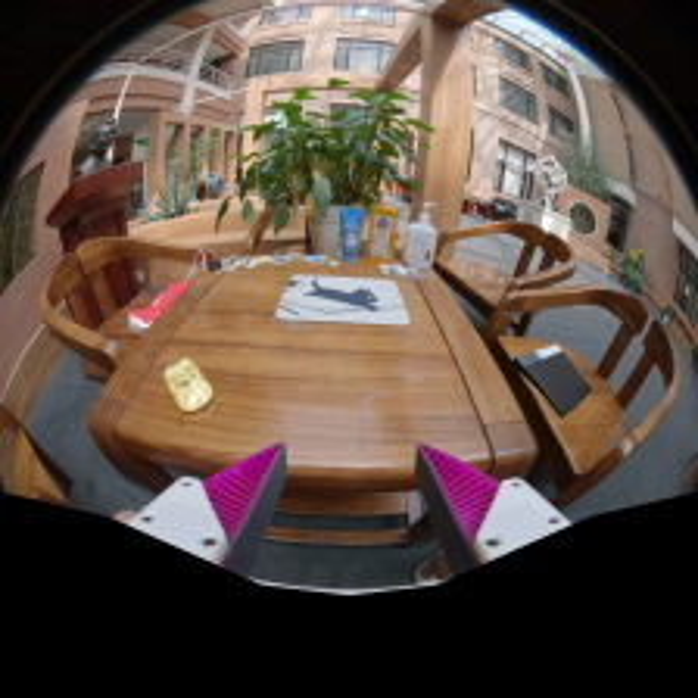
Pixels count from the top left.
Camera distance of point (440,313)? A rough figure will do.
Somewhere near 55 centimetres.
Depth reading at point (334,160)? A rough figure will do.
Roughly 100 centimetres.
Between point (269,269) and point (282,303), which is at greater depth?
That would be point (269,269).
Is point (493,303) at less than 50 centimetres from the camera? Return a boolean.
False
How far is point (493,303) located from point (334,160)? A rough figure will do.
Roughly 92 centimetres.
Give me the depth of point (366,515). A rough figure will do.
Somewhere near 62 centimetres.
